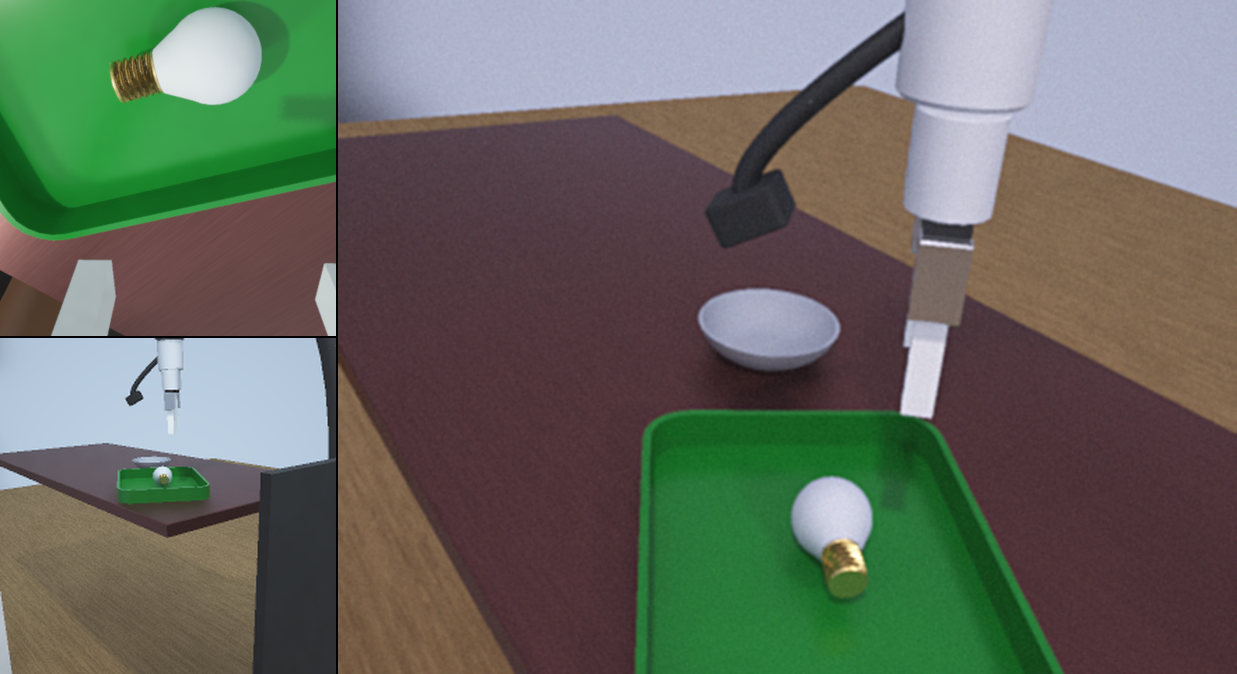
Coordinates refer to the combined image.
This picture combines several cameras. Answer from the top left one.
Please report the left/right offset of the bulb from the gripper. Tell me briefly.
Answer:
From here, 0.6 cm left.
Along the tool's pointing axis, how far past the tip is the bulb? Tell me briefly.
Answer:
About 9.6 cm, forward only.
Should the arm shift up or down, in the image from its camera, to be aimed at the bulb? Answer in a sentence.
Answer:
Head up to aim at the bulb.
